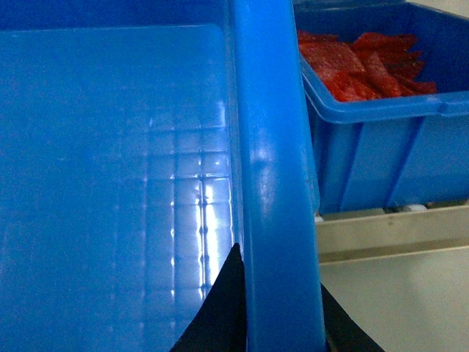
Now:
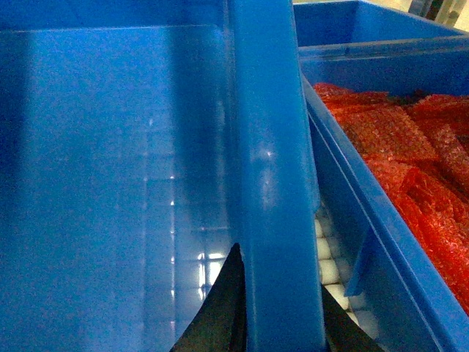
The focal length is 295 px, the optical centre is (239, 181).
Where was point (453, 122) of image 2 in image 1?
[381, 52]
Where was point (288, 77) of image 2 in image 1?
moved
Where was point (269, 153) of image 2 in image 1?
moved
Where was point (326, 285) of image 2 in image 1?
hidden
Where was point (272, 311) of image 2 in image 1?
on the gripper
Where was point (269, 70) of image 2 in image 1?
moved
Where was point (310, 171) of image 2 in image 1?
on the gripper
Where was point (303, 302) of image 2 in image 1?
on the gripper
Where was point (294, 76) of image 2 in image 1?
on the gripper
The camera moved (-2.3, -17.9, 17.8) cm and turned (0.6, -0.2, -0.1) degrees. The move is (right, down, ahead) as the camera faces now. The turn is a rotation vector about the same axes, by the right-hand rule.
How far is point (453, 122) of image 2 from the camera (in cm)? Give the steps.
Same point in image 1: (381, 52)
Lens distortion: small
With the camera's turn undone = (381, 52) rotated by (-0.6, 0.2, 0.1) degrees = (382, 56)
Parallax in x = 382 - 453 = -71 px
Pixels from centre = 382 - 239 = 143 px
Depth = (focal length * move right - pixels from centre * move ahead) / parallax = (295 * (-2.3) - 143 * 17.8) / (-71) = (-678.5 - 2545.4) / (-71) = -3223.9 / (-71) = 45.4 cm
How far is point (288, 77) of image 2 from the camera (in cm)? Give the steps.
Same point in image 1: it moved, so can't triangulate
Depth: about 7.3 cm
